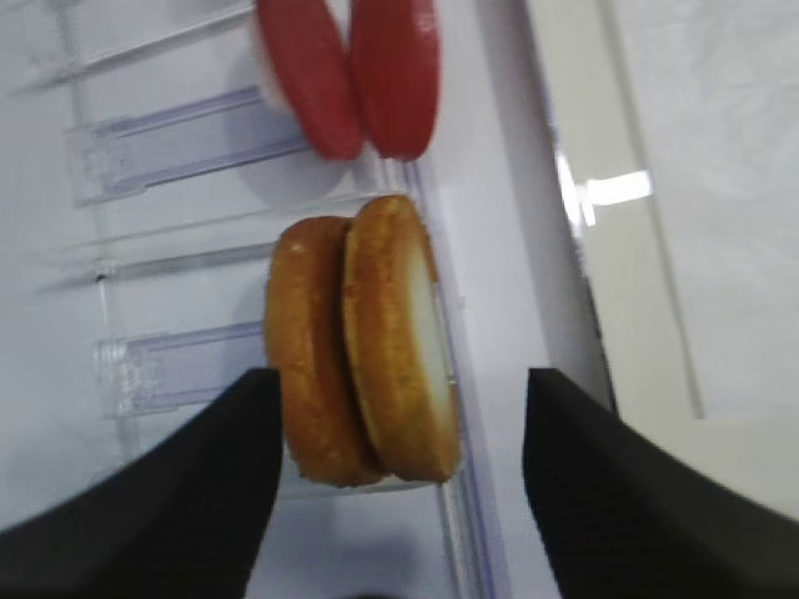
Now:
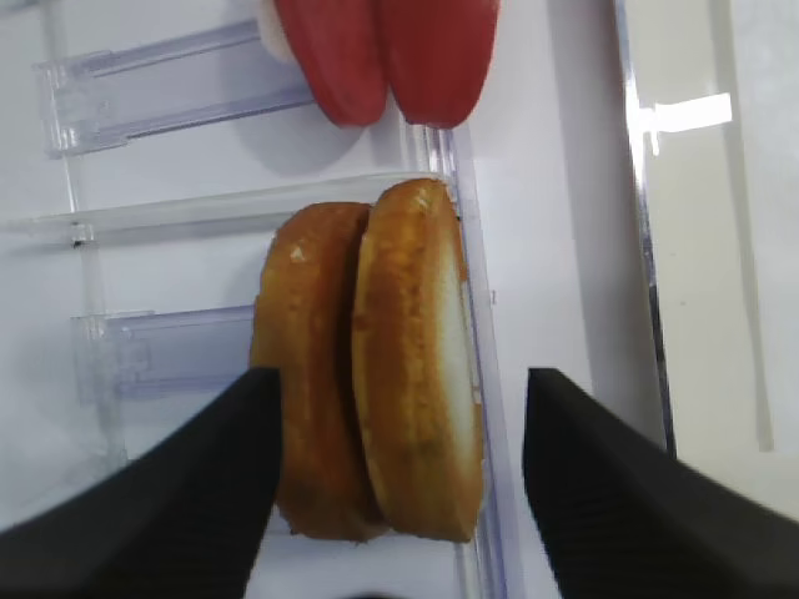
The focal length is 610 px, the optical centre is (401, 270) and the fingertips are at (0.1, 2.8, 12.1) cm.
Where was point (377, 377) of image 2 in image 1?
[364, 329]
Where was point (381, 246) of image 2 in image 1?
[362, 237]
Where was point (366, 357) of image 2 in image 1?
[355, 316]
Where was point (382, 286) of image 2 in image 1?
[365, 263]
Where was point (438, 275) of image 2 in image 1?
[408, 258]
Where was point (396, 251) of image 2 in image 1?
[374, 239]
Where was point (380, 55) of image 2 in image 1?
[356, 108]
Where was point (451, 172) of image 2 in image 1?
[419, 196]
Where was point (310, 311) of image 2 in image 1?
[309, 286]
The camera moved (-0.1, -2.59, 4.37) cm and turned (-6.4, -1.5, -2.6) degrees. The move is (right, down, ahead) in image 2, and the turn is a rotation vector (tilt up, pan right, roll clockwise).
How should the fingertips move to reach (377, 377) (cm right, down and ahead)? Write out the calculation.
Same point in image 1: (364, 329)
Lens distortion: small
Without the rotation = (364, 329) rotated by (6.4, 1.5, 2.6) degrees = (379, 259)
Parallax in y = 259 − 377 = -118 px
Pixels from centre = 259 − 270 = -11 px
Depth = (focal length × move down − pixels from centre × move ahead) / parallax = (610 × (-2.59) − (-11) × 4.37) / (-118) = (-1579.9 − (-48.07)) / (-118) = -1531.83 / (-118) = 13.0 cm
Right of the camera = (x − centre x) × depth / focal length = (377 − 401) × 13.0 / 610 = -0.5 cm
Down from the camera = (y − centre y) × depth / focal length = (377 − 270) × 13.0 / 610 = 2.3 cm
Offset = (right, down, depth) − fingertips = (-0.5, 2.3, 13.0) − (0.1, 2.8, 12.1) = (-0.6, -0.5, 0.9) cm
Is that point where the fingertips would close? maybe
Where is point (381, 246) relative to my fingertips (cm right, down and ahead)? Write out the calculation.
Same point in image 1: (362, 237)
Lens distortion: small
Without the rotation = (362, 237) rotated by (6.4, 1.5, 2.6) degrees = (381, 167)
Parallax in y = 167 − 246 = -79 px
Pixels from centre = 167 − 270 = -103 px
Depth = (focal length × move down − pixels from centre × move ahead) / parallax = (610 × (-2.59) − (-103) × 4.37) / (-79) = (-1579.9 − (-450.11)) / (-79) = -1129.79 / (-79) = 14.3 cm
Right of the camera = (x − centre x) × depth / focal length = (381 − 401) × 14.3 / 610 = -0.5 cm
Down from the camera = (y − centre y) × depth / focal length = (246 − 270) × 14.3 / 610 = -0.6 cm
Offset = (right, down, depth) − fingertips = (-0.5, -0.6, 14.3) − (0.1, 2.8, 12.1) = (-0.6, -3.4, 2.2) cm
Is that point where the fingertips would close? no
